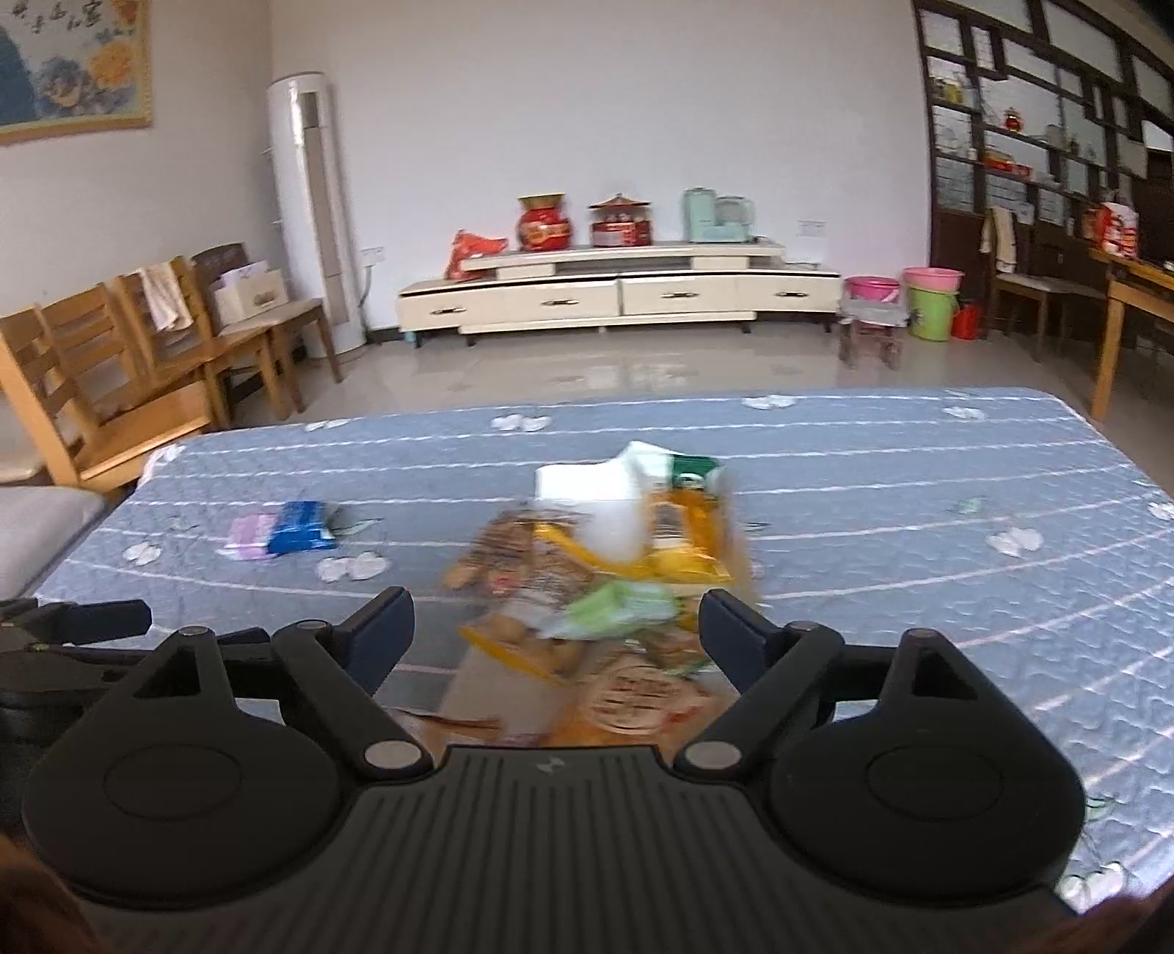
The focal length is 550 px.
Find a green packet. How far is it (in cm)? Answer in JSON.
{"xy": [621, 607], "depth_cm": 25.3}
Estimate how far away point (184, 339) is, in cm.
177.5
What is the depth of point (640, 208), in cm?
233.6
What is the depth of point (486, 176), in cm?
239.1
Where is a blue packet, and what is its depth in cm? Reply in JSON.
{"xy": [299, 528], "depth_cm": 40.3}
